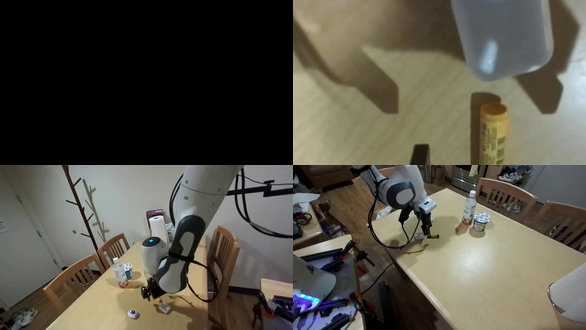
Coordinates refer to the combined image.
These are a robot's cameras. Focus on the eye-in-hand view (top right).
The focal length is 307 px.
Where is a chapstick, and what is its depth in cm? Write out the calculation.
Position in the image: (492, 150)
Endpoints: (479, 152), (504, 152)
Size in the image = 504 - 479 = 25 px
True size ≈ 1.6 cm
Depth = focal length * true size / size in the image = 307 * 1.6 / 25 = 19.6 cm
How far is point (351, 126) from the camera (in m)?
0.199
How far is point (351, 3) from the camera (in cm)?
16.0
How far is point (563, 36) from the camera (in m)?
0.166
